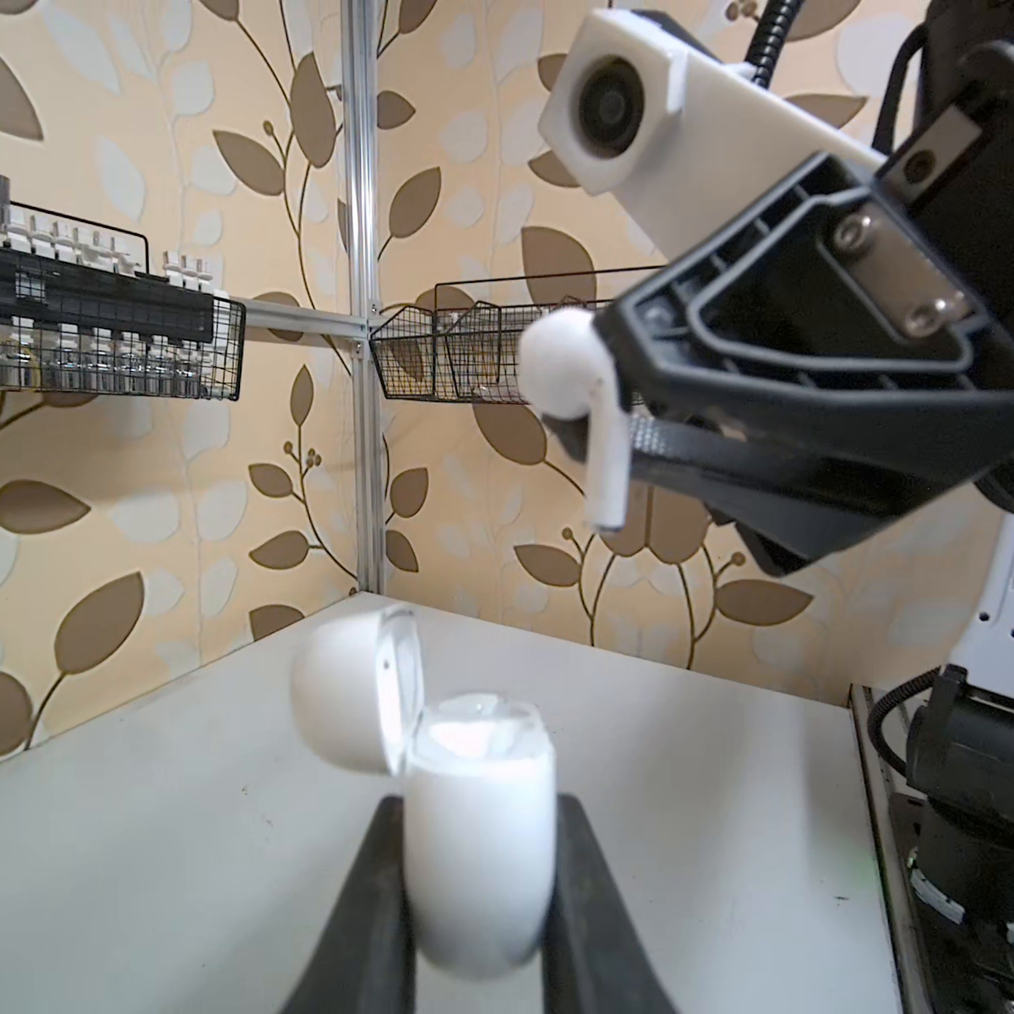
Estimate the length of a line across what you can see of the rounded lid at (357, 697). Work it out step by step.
Actual span ≈ 2.1 cm
Edges: (357, 615), (357, 770)
Apparent span = 770 - 615 = 155 px
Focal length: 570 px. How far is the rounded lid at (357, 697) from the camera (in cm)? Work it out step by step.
Depth = focal length × actual span / apparent span = 570 × 2.1 / 155 = 7.7 cm
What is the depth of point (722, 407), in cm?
8.6
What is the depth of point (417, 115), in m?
0.847
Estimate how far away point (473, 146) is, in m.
0.808
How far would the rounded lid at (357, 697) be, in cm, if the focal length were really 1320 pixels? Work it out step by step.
Depth = focal length × actual span / apparent span = 1320 × 2.1 / 155 = 17.9 cm
